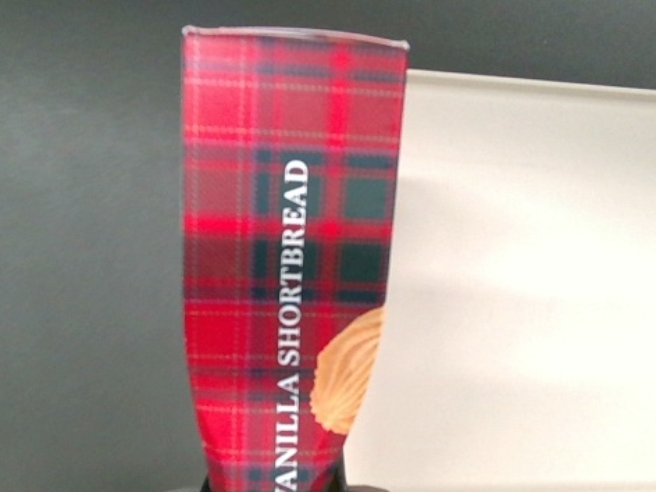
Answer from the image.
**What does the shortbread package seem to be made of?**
Thin printed cardboard

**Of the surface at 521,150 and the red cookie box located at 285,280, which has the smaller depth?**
red cookie box located at 285,280

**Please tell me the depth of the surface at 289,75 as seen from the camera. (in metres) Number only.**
0.095

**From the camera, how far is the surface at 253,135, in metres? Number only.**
0.096

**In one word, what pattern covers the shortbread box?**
Tartan

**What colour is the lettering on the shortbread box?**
The lettering is white.

